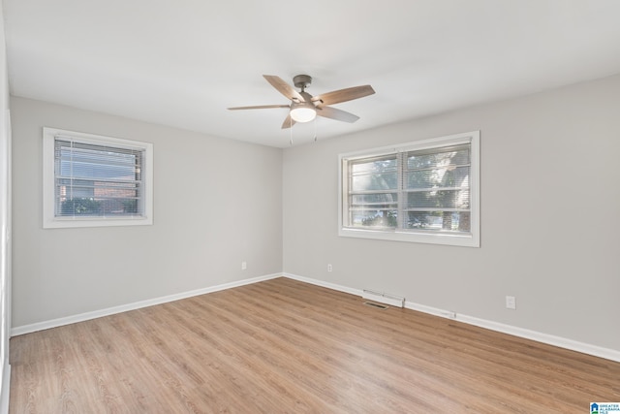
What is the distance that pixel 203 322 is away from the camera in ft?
11.7

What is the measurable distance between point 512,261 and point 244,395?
2.94 m

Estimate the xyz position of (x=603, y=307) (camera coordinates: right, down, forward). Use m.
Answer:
(2.65, 0.91, 2.73)

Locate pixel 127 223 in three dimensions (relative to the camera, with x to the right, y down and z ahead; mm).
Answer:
(-2396, 216, 3967)

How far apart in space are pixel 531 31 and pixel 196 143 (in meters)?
4.16

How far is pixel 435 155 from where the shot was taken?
393 cm

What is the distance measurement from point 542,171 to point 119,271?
501cm

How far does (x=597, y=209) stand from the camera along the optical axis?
277 cm

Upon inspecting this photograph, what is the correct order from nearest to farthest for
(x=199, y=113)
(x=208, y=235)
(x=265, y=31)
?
(x=265, y=31), (x=199, y=113), (x=208, y=235)

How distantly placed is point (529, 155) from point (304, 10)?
8.91 feet

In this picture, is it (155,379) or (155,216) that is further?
(155,216)

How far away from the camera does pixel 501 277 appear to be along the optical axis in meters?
3.30

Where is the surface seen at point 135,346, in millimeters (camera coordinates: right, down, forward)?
(-1704, 1359, 2945)

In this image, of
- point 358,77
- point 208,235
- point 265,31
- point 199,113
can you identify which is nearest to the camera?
point 265,31

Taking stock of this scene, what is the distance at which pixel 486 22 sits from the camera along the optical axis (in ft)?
6.43

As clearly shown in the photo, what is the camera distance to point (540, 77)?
8.95 feet

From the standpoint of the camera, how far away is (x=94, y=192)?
3.77 m

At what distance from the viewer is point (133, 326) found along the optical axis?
3.44 meters

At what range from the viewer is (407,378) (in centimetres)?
240

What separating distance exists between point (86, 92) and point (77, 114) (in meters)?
0.66

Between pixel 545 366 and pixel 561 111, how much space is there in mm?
2367

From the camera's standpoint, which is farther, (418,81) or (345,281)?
(345,281)

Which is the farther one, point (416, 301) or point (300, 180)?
point (300, 180)
